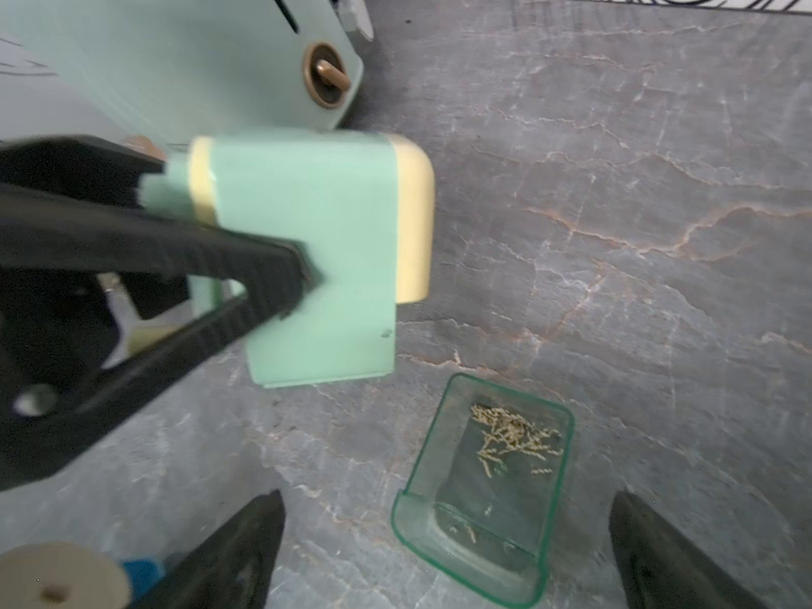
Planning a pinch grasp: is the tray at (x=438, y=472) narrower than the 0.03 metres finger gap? no
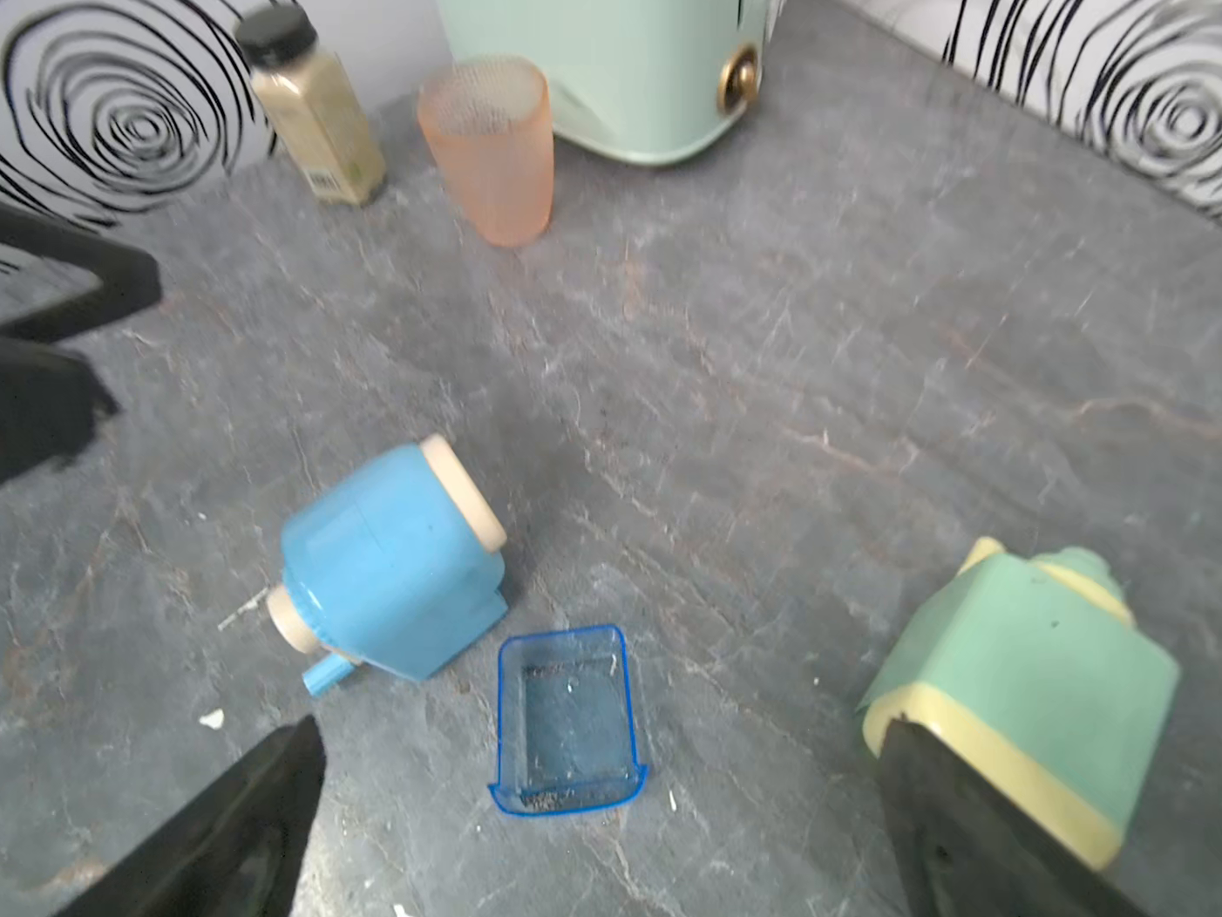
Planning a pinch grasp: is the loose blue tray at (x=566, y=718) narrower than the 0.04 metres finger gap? no
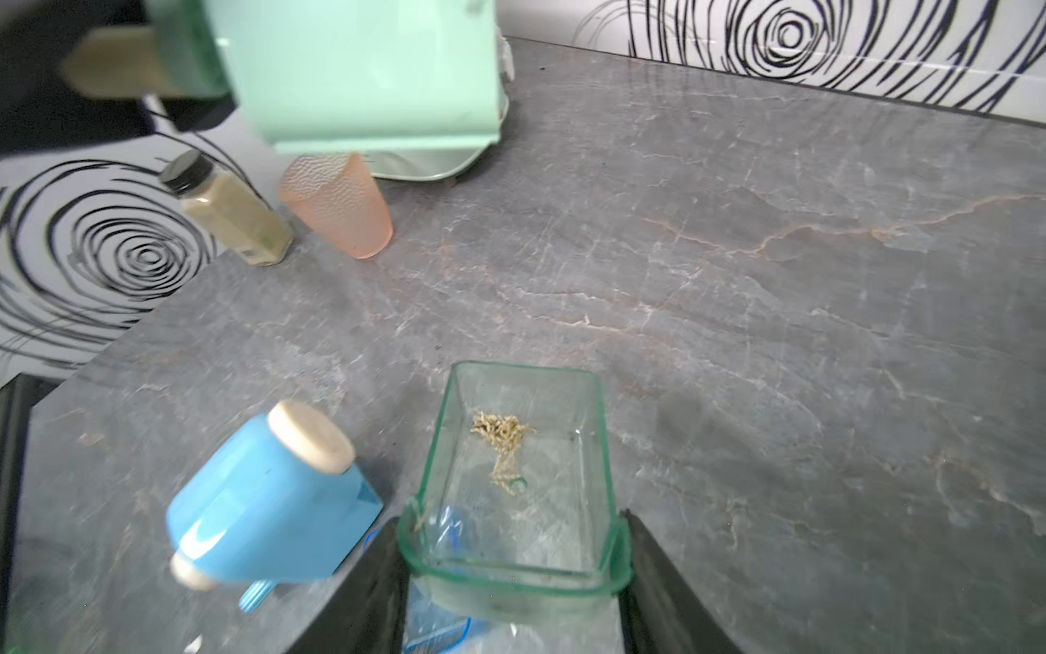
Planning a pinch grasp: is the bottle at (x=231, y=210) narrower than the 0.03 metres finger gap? no
